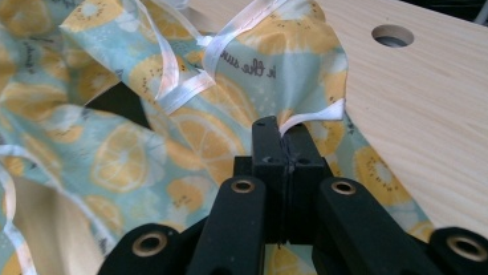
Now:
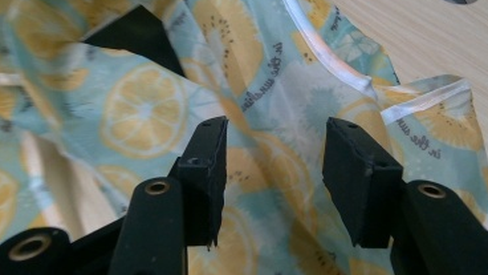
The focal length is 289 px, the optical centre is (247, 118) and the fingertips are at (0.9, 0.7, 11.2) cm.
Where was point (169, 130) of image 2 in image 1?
[139, 170]
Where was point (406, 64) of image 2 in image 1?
[357, 99]
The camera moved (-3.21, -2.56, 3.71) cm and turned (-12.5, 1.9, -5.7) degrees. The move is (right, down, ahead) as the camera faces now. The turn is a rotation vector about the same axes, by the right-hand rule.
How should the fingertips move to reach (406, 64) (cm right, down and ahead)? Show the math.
Same point in image 1: (357, 99)
Lens distortion: small
Without the rotation = (357, 99) rotated by (12.5, -1.9, 5.7) degrees = (354, 45)
Parallax in x = 354 - 406 = -52 px
Pixels from centre = 354 - 247 = 107 px
Depth = (focal length × move right - pixels from centre × move ahead) / parallax = (289 × (-3.21) - 107 × 3.71) / (-52) = (-927.69 - 396.97) / (-52) = -1324.66 / (-52) = 25.5 cm
Right of the camera = (x - centre x) × depth / focal length = (406 - 247) × 25.5 / 289 = 14.0 cm
Down from the camera = (y - centre y) × depth / focal length = (64 - 118) × 25.5 / 289 = -4.8 cm
Offset = (right, down, depth) - fingertips = (14.0, -4.8, 25.5) - (0.9, 0.7, 11.2) = (13.1, -5.5, 14.3) cm
Is that point where the fingertips would close? no
